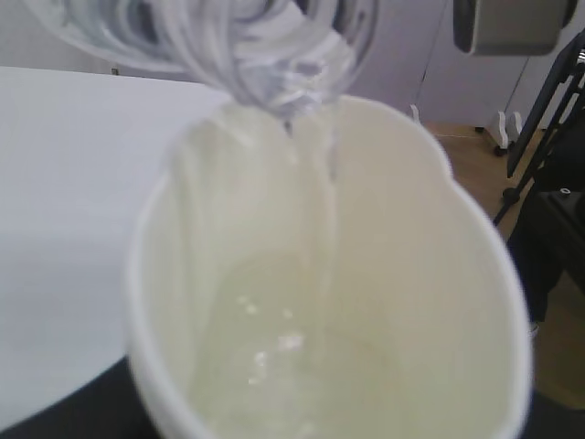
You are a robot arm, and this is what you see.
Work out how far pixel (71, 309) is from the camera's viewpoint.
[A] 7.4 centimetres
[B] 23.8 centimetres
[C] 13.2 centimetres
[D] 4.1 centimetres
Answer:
[B] 23.8 centimetres
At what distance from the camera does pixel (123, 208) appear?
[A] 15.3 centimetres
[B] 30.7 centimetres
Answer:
[B] 30.7 centimetres
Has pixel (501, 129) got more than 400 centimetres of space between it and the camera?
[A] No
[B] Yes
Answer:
[A] No
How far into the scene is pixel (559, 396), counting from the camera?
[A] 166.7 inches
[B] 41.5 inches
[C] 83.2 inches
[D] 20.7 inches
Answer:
[B] 41.5 inches
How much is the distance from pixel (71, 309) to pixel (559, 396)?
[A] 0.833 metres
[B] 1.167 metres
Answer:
[B] 1.167 metres
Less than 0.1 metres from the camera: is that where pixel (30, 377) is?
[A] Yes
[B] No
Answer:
[B] No
